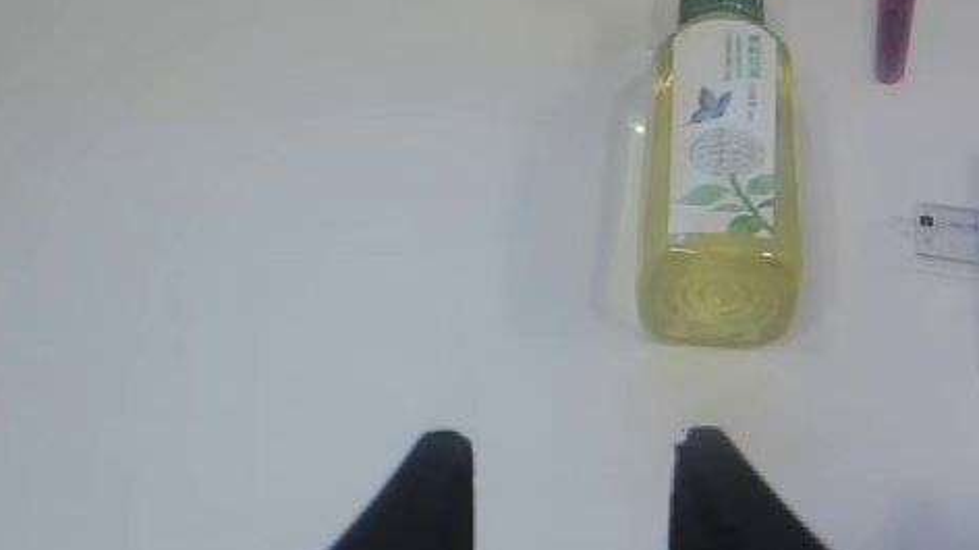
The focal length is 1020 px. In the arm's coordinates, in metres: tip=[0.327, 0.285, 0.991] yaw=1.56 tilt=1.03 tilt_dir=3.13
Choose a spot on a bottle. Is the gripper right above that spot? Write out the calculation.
Bottle: pixel (720, 264)
Where the gripper would land: below the image
Error right in the image ≈ 0.058 m
Error up in the image ≈ 0.168 m
Image right, in the arm's axes = (cos(yaw), sin(yaw)) = (cos(1.56), sin(1.56)) = (0.011, 1.000)
Image up, in the arm's axes = (-sin(yaw), cos(yaw)) = (-1.000, 0.011)
Move = error right · image right + error up · image up = 0.058 · (0.011, 1.000) + 0.168 · (-1.000, 0.011) = (-0.167, 0.060) m
New position = tip + move = (0.327, 0.285) + (-0.167, 0.060) = (0.160, 0.345) m
Distance to move = √((-0.167)² + 0.060²) = 0.177 m
Lined up (within 0.02 m)? 0.177 ≥ 0.02, so no
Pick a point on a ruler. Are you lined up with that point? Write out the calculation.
Ruler: pixel (950, 233)
Where the gripper would land: below the image
Error right in the image ≈ 0.168 m
Error up in the image ≈ 0.222 m
Image right, in the arm's axes = (cos(yaw), sin(yaw)) = (cos(1.56), sin(1.56)) = (0.011, 1.000)
Image up, in the arm's axes = (-sin(yaw), cos(yaw)) = (-1.000, 0.011)
Move = error right · image right + error up · image up = 0.168 · (0.011, 1.000) + 0.222 · (-1.000, 0.011) = (-0.220, 0.170) m
New position = tip + move = (0.327, 0.285) + (-0.220, 0.170) = (0.107, 0.455) m
Distance to move = √((-0.220)² + 0.170²) = 0.278 m
Lined up (within 0.02 m)? 0.278 ≥ 0.02, so no
